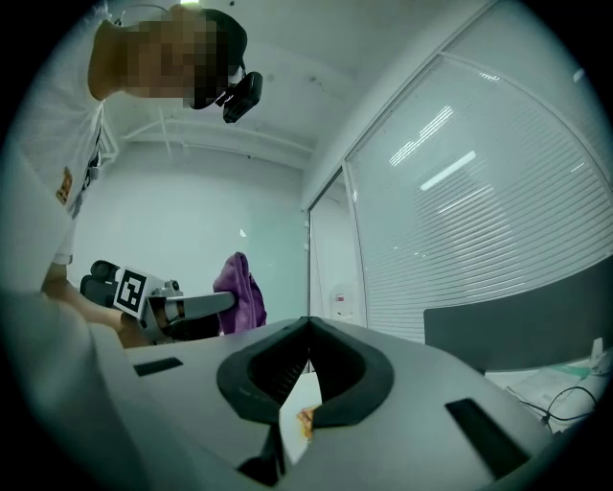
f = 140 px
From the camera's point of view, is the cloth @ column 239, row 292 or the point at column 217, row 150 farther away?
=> The point at column 217, row 150 is farther.
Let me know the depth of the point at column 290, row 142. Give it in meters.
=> Looks like 2.10 m.
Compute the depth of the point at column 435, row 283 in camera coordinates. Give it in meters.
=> That's 0.49 m.
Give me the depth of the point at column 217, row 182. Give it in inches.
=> 71 in.
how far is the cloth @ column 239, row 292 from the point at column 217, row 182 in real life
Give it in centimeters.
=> Roughly 227 cm in a straight line.
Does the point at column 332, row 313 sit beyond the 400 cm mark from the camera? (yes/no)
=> no
